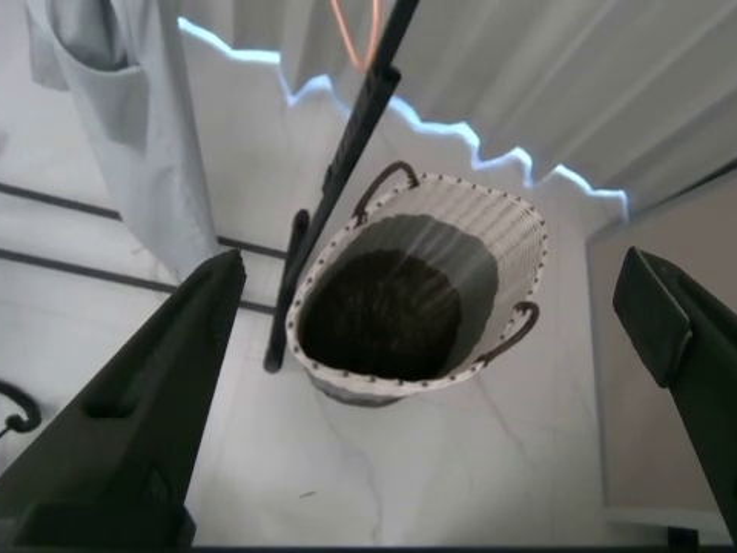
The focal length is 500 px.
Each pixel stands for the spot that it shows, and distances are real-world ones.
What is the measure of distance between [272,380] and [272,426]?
0.099 m

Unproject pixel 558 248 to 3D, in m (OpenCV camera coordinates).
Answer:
(0.579, -0.088, 1.490)

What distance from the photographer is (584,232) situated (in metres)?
1.545

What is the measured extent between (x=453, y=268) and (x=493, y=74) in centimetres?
55.1

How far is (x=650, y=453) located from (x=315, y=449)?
0.803m

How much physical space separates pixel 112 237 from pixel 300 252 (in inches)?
17.70

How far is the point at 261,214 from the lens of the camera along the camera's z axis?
123.9 centimetres

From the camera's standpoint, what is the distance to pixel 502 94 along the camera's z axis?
1324 mm

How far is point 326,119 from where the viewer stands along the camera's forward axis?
139.2 centimetres

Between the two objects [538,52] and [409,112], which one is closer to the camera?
[538,52]

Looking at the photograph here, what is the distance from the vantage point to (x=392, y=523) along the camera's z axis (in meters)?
1.086

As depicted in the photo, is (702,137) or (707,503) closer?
(707,503)

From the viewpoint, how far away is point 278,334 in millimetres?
1132

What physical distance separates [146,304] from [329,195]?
560mm

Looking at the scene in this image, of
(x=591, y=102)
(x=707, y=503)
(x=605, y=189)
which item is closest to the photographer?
(x=707, y=503)

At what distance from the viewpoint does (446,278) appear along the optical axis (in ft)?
3.811

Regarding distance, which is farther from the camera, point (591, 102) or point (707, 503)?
point (591, 102)

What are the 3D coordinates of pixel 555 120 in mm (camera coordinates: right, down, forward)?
(515, -432, 1344)

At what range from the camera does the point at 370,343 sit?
47.12 inches

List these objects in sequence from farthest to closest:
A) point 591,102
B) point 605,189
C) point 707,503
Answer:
point 605,189
point 591,102
point 707,503

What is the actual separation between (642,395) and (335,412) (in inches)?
30.41

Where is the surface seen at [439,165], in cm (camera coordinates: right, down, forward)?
(21.1, -33.0, 145.7)

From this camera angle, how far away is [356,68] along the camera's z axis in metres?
1.298
